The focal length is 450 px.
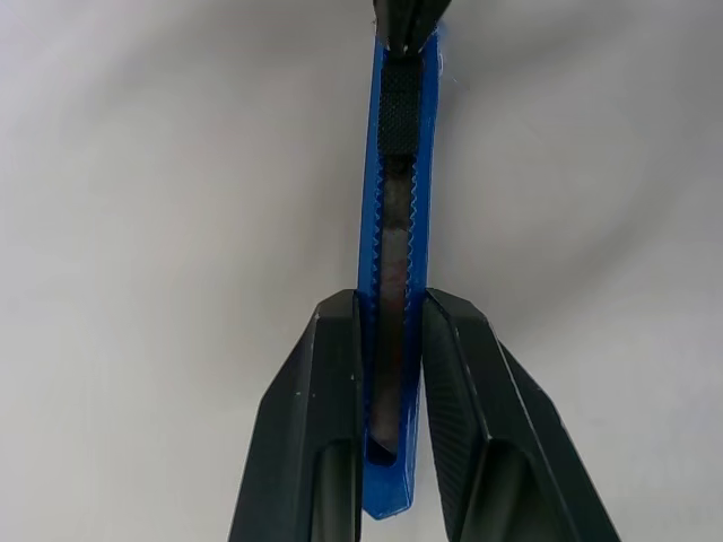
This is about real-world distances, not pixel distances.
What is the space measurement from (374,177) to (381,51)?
3.0 cm

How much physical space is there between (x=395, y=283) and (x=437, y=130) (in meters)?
0.05

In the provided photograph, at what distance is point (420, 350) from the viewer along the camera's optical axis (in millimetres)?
93

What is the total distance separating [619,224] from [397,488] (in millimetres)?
81

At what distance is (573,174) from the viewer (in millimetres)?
111

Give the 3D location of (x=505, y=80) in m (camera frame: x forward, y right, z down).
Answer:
(0.115, 0.038, -0.050)

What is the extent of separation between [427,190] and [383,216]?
1.1 centimetres

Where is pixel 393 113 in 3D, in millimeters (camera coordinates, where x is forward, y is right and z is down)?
(98, 7, -35)

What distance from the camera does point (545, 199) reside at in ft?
0.37

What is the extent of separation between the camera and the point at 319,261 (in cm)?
12.0

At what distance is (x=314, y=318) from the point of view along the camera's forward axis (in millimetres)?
79

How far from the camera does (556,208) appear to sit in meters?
0.11

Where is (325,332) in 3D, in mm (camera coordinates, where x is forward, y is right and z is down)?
(75, -6, 10)

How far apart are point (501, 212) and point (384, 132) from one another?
0.04 metres

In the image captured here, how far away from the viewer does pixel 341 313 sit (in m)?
0.08

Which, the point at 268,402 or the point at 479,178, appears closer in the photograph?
the point at 268,402

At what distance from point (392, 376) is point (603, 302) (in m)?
0.06

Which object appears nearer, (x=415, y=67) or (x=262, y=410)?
(x=262, y=410)

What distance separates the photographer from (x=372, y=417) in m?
0.09

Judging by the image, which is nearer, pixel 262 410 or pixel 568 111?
pixel 262 410

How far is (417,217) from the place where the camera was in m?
0.10
